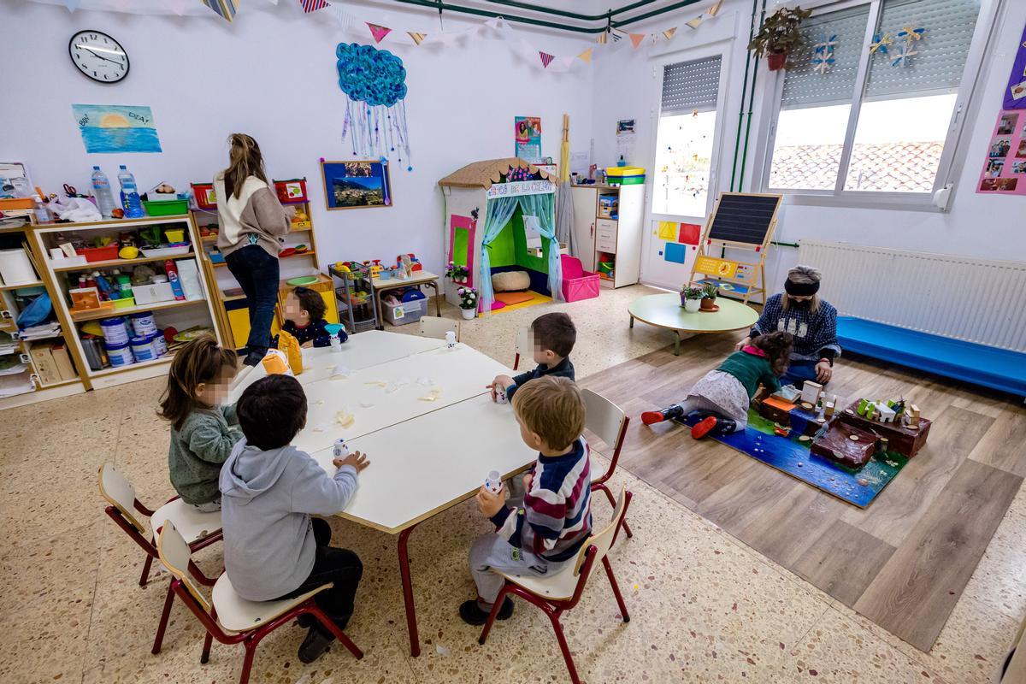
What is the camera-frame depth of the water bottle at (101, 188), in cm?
363.7
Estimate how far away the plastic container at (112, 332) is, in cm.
376.2
